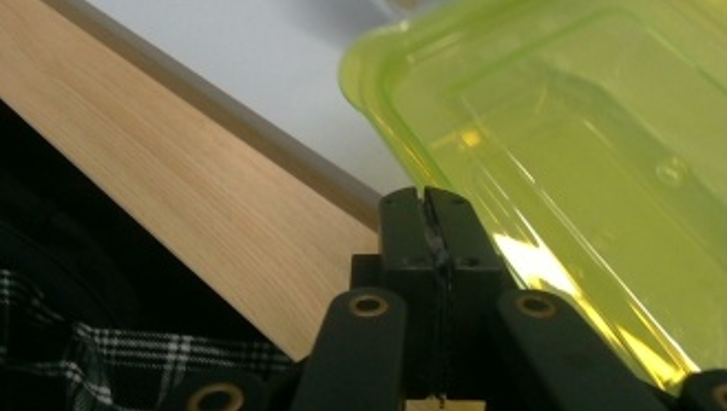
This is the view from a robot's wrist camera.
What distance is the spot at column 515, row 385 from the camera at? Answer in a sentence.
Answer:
From where the picture was taken, the spot at column 515, row 385 is about 6.5 cm away.
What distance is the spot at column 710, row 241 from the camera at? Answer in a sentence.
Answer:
From where the picture was taken, the spot at column 710, row 241 is about 16.1 cm away.
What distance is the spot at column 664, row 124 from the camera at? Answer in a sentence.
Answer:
From where the picture was taken, the spot at column 664, row 124 is about 17.9 cm away.
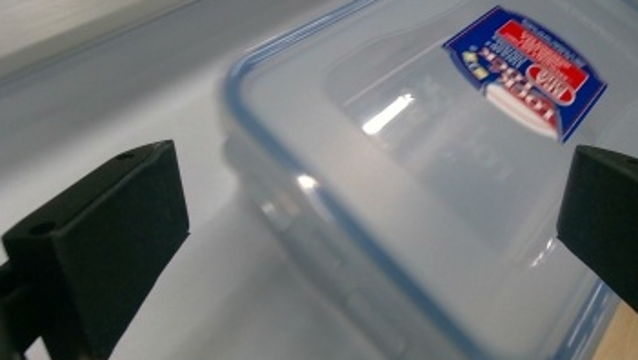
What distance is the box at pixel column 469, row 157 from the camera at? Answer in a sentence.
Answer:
From where the picture was taken, the box at pixel column 469, row 157 is about 11.3 cm away.
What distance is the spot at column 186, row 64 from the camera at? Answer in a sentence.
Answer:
From where the picture was taken, the spot at column 186, row 64 is about 19.8 cm away.
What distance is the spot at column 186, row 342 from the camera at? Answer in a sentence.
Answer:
From where the picture was taken, the spot at column 186, row 342 is about 14.1 cm away.
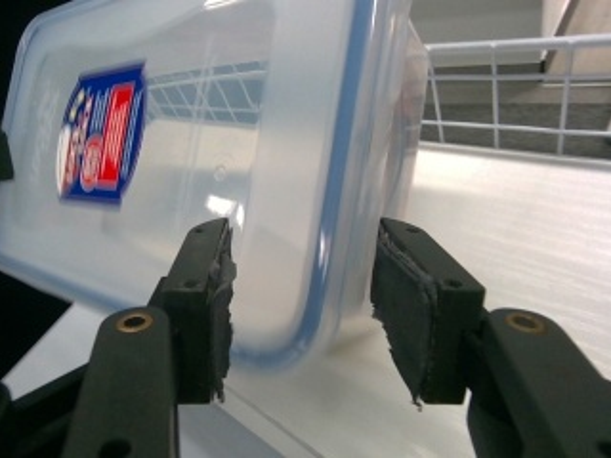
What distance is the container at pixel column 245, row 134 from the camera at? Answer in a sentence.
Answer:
From where the picture was taken, the container at pixel column 245, row 134 is about 12.0 cm away.
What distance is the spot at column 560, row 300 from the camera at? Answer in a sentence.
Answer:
From where the picture was taken, the spot at column 560, row 300 is about 14.4 cm away.
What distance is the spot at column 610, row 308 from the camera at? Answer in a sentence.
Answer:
From where the picture was taken, the spot at column 610, row 308 is about 13.9 cm away.
